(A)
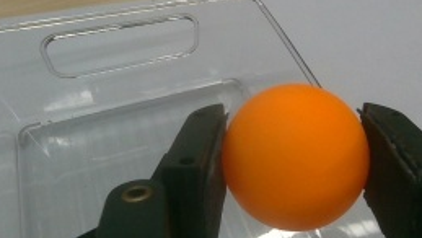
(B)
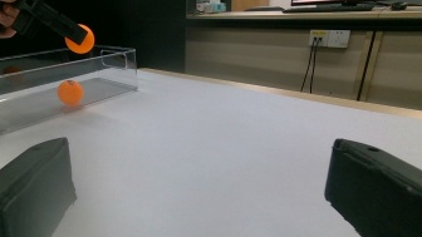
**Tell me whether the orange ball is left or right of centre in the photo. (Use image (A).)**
right

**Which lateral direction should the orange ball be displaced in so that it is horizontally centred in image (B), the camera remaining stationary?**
right

